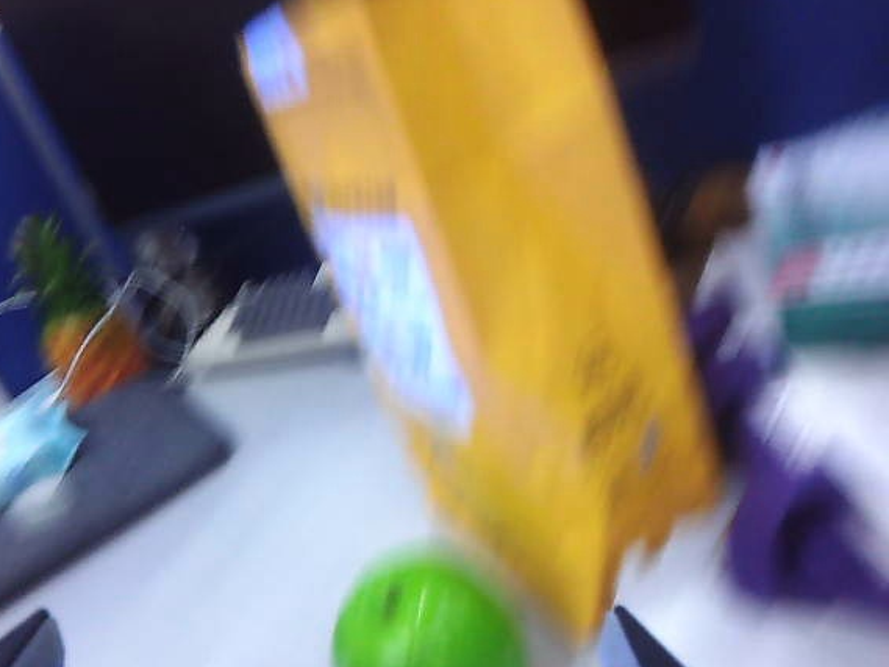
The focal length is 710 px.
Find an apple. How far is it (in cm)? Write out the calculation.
Location: (428, 641)
Edges: (333, 635), (521, 635)
Apparent size = 521 - 333 = 188 px
Physical size ≈ 7.8 cm
Distance = focal length × physical size / apparent size = 710 × 7.8 / 188 = 29.5 cm
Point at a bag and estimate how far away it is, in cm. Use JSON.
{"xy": [516, 283], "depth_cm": 27.3}
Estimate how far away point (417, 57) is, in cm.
24.7
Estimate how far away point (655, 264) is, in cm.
29.3
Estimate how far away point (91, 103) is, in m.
0.72
